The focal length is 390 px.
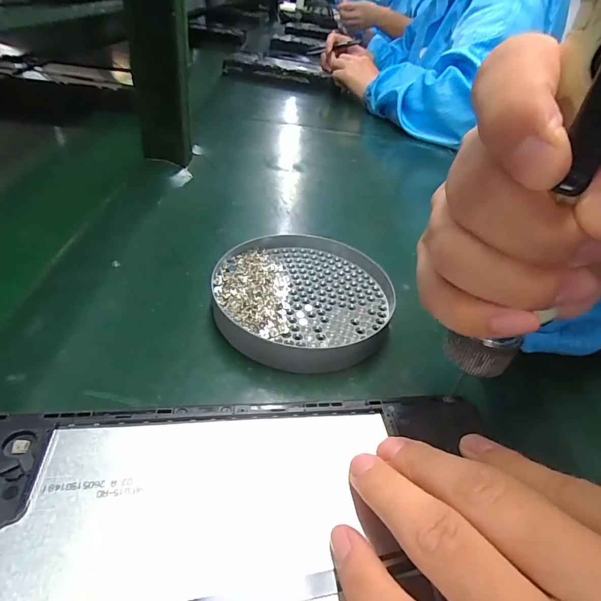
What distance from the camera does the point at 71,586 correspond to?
0.368ft

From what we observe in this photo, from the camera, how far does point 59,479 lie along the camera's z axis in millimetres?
133

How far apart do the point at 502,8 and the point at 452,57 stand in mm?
81

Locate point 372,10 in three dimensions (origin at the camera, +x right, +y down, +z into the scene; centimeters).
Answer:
(24.3, -97.9, 131.7)

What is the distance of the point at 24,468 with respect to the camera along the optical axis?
0.434 ft

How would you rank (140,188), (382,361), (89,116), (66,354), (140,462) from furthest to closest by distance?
(89,116) > (140,188) > (382,361) > (66,354) > (140,462)

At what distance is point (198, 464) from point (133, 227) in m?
0.213

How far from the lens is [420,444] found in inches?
5.70

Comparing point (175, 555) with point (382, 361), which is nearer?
point (175, 555)

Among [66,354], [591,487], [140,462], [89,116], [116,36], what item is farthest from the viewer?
[116,36]

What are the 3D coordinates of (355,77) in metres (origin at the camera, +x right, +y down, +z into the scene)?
(0.099, -0.400, 0.698)

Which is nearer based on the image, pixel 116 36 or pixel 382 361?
pixel 382 361

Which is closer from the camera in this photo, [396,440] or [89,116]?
[396,440]

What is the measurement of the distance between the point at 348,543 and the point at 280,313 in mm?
132

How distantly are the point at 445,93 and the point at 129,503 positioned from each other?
2.039 feet

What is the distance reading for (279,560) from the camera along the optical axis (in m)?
0.125

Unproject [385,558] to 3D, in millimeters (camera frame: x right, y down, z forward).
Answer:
(28, 84, 127)

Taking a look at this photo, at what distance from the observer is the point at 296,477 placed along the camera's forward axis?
0.151 meters

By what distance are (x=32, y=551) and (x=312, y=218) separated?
30.0 cm

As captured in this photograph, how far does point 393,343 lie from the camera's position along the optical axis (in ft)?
0.796

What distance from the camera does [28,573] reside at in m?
0.113

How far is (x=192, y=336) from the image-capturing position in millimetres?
227

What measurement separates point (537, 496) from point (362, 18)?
1.549 metres
